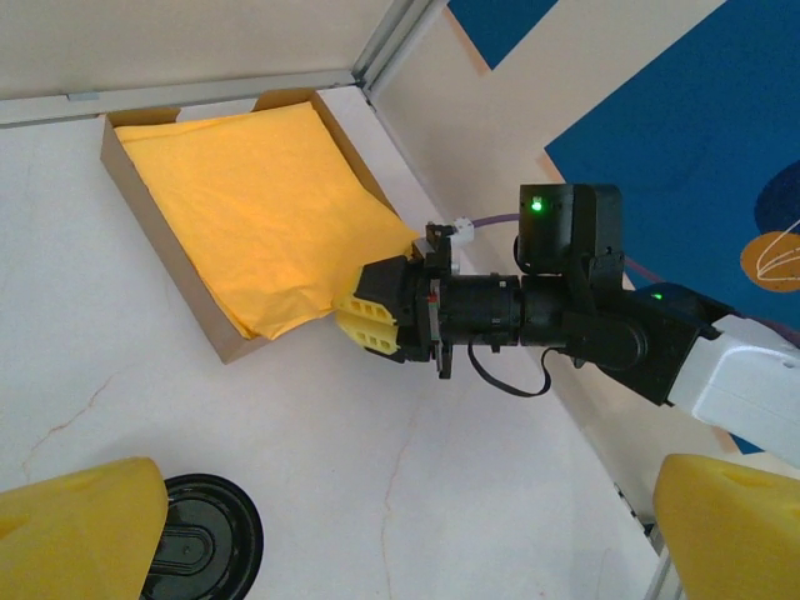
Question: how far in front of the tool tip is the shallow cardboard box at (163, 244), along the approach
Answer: approximately 301 mm

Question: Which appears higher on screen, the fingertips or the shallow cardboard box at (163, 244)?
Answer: the shallow cardboard box at (163, 244)

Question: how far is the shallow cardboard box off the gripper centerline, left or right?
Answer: left: 194 mm

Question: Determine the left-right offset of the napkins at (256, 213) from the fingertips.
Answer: left: 129 mm

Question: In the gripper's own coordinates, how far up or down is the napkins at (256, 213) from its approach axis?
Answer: down: 45 mm

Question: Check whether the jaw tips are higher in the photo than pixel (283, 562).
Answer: yes

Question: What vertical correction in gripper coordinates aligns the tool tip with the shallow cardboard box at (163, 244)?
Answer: down: 58 mm

